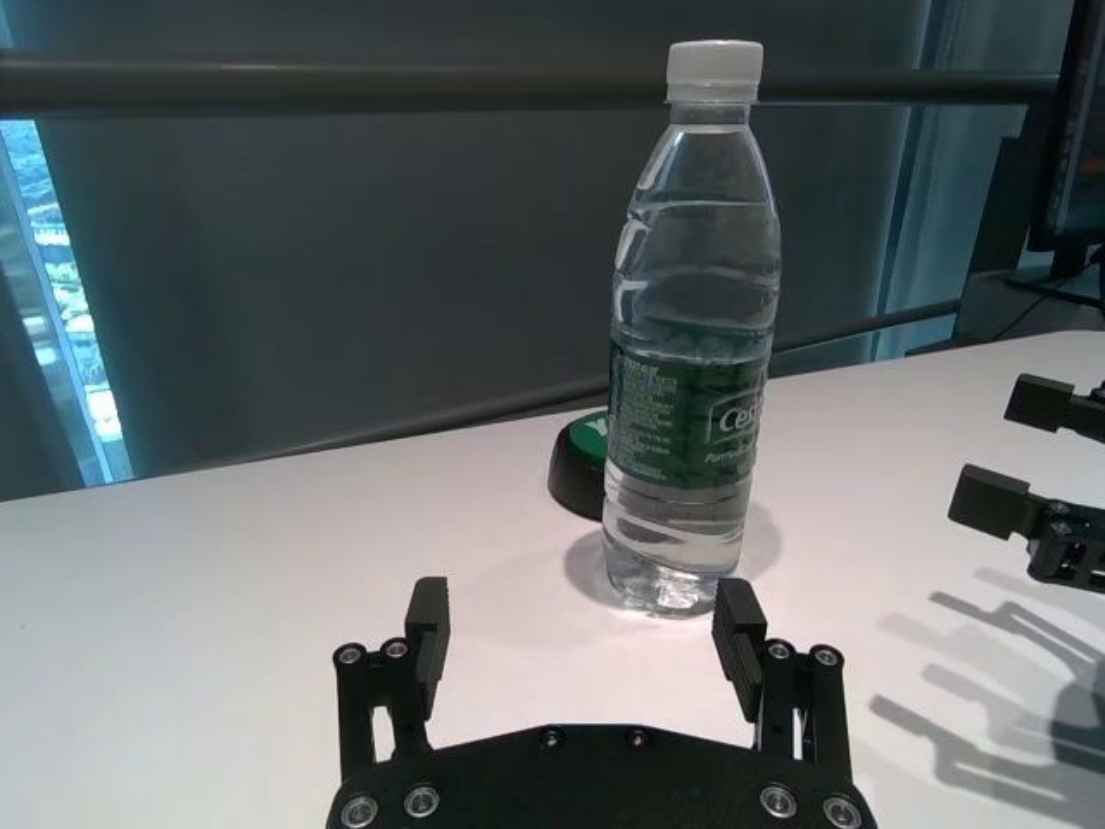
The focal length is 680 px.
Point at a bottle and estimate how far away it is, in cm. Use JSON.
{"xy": [696, 263], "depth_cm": 22.3}
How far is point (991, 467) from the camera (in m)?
0.404
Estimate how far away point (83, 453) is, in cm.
75.5
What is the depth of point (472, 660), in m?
0.265
